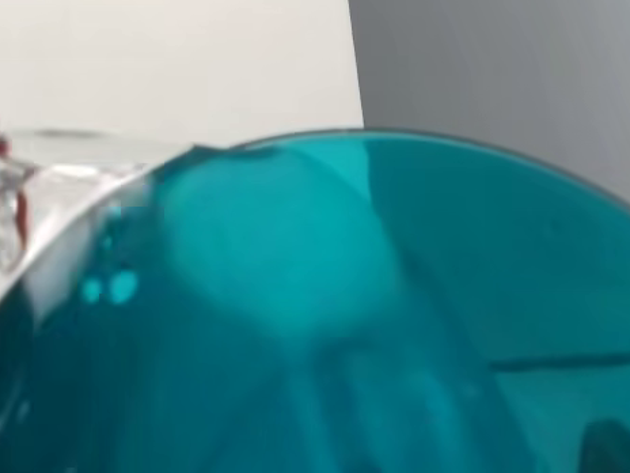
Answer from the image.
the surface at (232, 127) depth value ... 26.7 cm
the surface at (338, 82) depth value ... 29.7 cm
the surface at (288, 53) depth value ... 28.4 cm
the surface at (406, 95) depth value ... 48.0 cm
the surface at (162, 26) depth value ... 25.5 cm
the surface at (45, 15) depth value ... 22.8 cm
